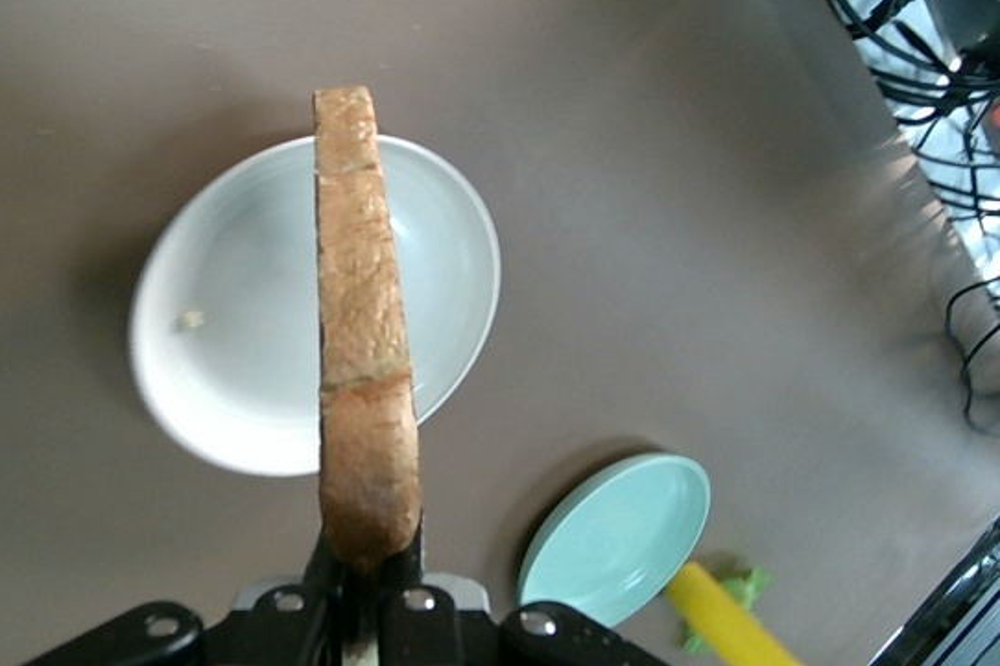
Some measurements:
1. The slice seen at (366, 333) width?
17 millimetres.
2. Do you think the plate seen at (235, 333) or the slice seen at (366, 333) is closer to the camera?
The slice.
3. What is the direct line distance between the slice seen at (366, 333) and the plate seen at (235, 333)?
249 millimetres.
